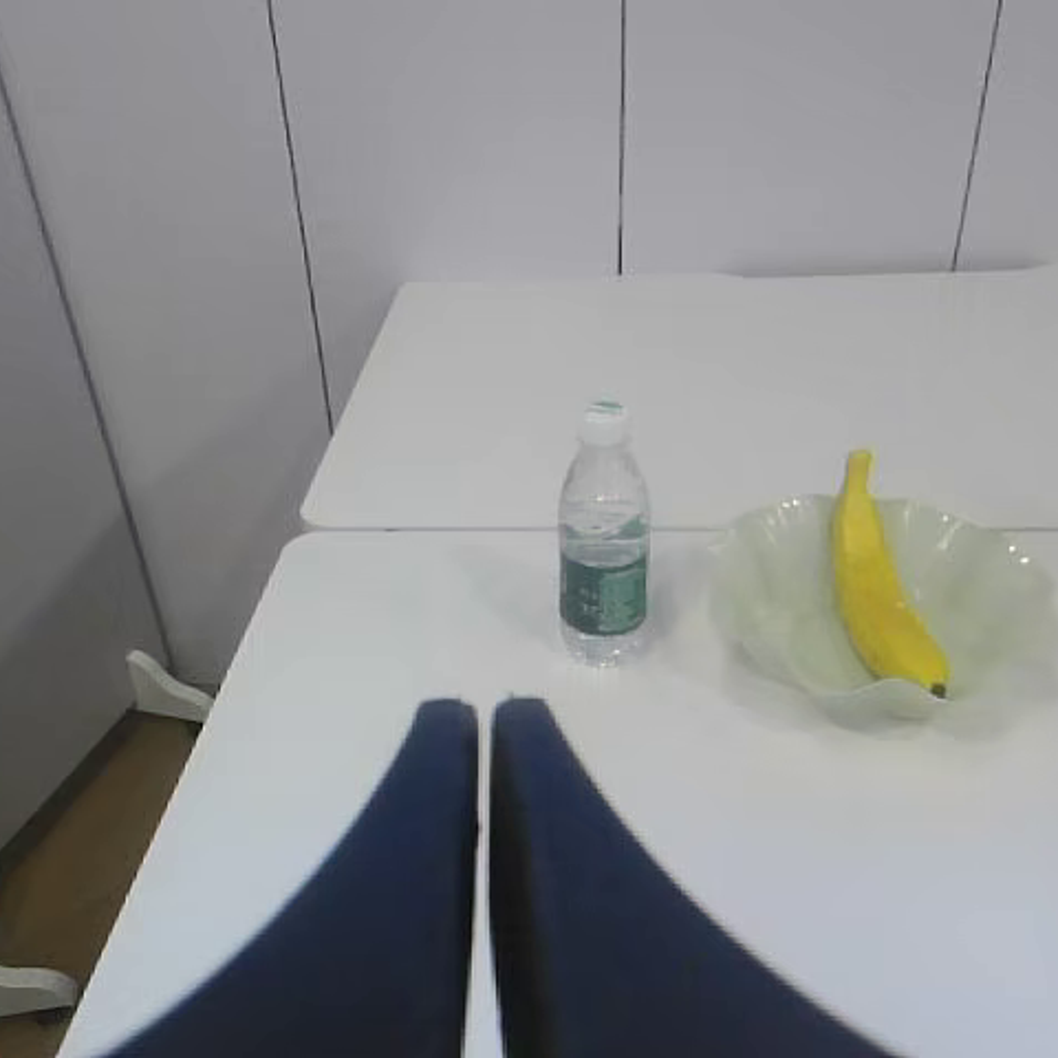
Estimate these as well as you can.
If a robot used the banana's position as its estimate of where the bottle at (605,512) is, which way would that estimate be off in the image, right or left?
right
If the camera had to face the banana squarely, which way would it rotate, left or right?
right
